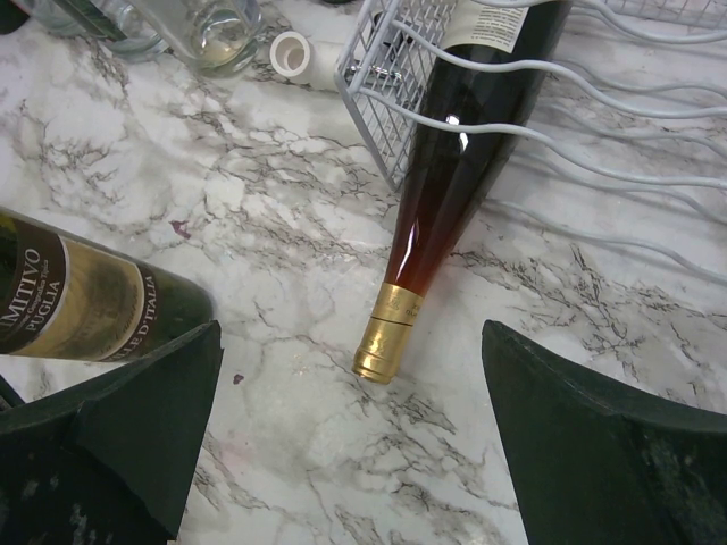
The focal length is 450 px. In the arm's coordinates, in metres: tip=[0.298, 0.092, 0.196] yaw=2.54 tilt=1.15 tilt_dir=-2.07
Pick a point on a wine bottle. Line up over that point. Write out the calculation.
Wine bottle: at (456, 167)
Going straight down, the gripper lands at: (418, 368)
Error right in the picture ≈ 0.037 m
Error up in the picture ≈ 0.118 m
Picture right, in the arm's axes = (cos(yaw), sin(yaw)) = (cos(2.54), sin(2.54)) = (-0.824, 0.566)
Picture up, in the arm's axes = (-sin(yaw), cos(yaw)) = (-0.566, -0.824)
Move = error right * picture right + error up * picture up = 0.037 * (-0.824, 0.566) + 0.118 * (-0.566, -0.824) = (-0.097, -0.076) m
Target = tip + move = (0.298, 0.092) + (-0.097, -0.076) = (0.201, 0.016) m
Length of the move = sqrt((-0.097)^2 + (-0.076)^2) = 0.123 m
Lined up to begin with (within 0.02 m)? 0.123 >= 0.02, so no
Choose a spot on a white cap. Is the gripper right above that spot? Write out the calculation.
White cap: at (307, 63)
Going straight down, the gripper lands at: (418, 368)
Error right in the picture ≈ -0.071 m
Error up in the picture ≈ 0.232 m
Picture right, in the arm's axes = (cos(yaw), sin(yaw)) = (cos(2.54), sin(2.54)) = (-0.824, 0.566)
Picture up, in the arm's axes = (-sin(yaw), cos(yaw)) = (-0.566, -0.824)
Move = error right * picture right + error up * picture up = -0.071 * (-0.824, 0.566) + 0.232 * (-0.566, -0.824) = (-0.073, -0.231) m
Target = tip + move = (0.298, 0.092) + (-0.073, -0.231) = (0.225, -0.139) m
Length of the move = sqrt((-0.073)^2 + (-0.231)^2) = 0.242 m
Lined up (within 0.02 m)? 0.242 >= 0.02, so no
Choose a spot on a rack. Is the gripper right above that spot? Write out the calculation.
Rack: at (390, 53)
Going straight down, the gripper lands at: (418, 368)
Error right in the picture ≈ -0.009 m
Error up in the picture ≈ 0.252 m
Picture right, in the arm's axes = (cos(yaw), sin(yaw)) = (cos(2.54), sin(2.54)) = (-0.824, 0.566)
Picture up, in the arm's axes = (-sin(yaw), cos(yaw)) = (-0.566, -0.824)
Move = error right * picture right + error up * picture up = -0.009 * (-0.824, 0.566) + 0.252 * (-0.566, -0.824) = (-0.135, -0.213) m
Target = tip + move = (0.298, 0.092) + (-0.135, -0.213) = (0.163, -0.121) m
Length of the move = sqrt((-0.135)^2 + (-0.213)^2) = 0.252 m
Lined up (within 0.02 m)? 0.252 >= 0.02, so no
